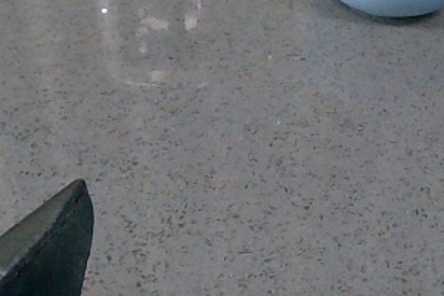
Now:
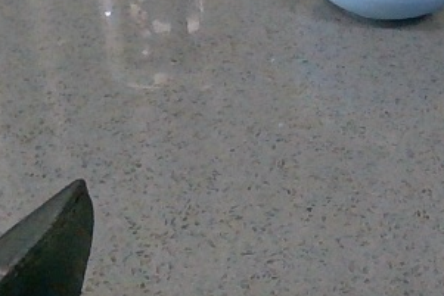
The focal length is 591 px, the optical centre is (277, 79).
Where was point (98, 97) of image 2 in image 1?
[94, 95]
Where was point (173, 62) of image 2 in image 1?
[170, 59]
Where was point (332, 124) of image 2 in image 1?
[330, 122]
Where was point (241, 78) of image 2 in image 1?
[238, 76]
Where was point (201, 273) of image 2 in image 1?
[197, 272]
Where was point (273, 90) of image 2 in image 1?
[271, 88]
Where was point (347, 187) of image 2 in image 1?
[345, 185]
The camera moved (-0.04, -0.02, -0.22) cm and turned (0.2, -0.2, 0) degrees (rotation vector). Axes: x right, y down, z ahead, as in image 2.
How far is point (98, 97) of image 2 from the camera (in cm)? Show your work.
Match in image 1: (94, 95)
Lens distortion: small
Corrected for the turn = (94, 95) rotated by (-0.2, 0.2, 0) degrees = (96, 97)
Disparity in x = 96 - 98 = -2 px, too small to triangulate
Depth ≈ 34.3 cm
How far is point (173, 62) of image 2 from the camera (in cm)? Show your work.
Match in image 1: (170, 59)
Lens distortion: small
Corrected for the turn = (170, 59) rotated by (-0.2, 0.2, 0) degrees = (172, 61)
Disparity in x = 172 - 173 = -1 px, too small to triangulate
Depth ≈ 37.9 cm
